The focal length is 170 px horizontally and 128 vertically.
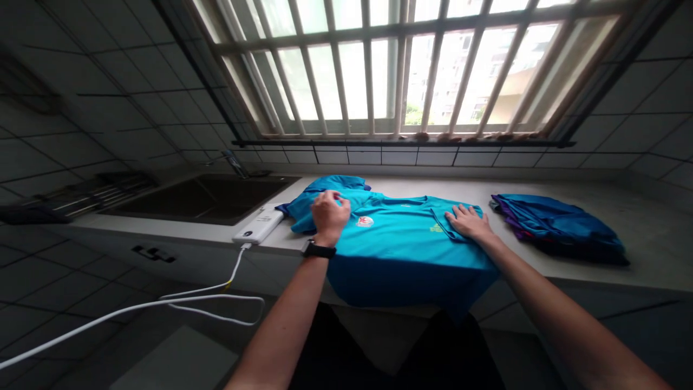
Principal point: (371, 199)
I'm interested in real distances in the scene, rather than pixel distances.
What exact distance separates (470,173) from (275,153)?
89.1cm

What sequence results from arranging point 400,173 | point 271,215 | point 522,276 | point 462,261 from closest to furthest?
1. point 522,276
2. point 462,261
3. point 271,215
4. point 400,173

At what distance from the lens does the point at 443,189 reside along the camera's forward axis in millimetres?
652

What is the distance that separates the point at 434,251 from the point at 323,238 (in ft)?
0.811

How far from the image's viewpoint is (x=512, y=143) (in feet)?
2.005

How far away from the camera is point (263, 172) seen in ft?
2.679

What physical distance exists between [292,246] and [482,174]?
31.11 inches

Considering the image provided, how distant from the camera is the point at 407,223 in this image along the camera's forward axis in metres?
0.471

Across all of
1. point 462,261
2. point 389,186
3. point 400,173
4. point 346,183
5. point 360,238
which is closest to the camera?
point 462,261

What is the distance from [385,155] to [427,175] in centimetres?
22.8

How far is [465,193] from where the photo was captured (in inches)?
23.81

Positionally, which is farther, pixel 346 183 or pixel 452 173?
pixel 452 173

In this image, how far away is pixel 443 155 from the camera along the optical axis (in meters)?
0.687

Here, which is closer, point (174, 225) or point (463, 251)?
point (463, 251)

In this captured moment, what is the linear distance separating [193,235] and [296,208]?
0.329 meters

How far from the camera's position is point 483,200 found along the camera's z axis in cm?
55.7

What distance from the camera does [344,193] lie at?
0.511 m

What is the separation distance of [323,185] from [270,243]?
0.847 ft

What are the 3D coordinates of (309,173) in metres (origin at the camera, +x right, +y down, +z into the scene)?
(-0.299, -0.166, 0.815)

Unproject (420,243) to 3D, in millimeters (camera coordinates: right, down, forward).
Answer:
(113, 137, 404)

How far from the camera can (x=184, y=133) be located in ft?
2.620

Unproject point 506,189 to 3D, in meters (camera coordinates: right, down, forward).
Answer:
(0.493, -0.051, 0.624)

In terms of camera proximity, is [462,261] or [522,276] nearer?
[522,276]
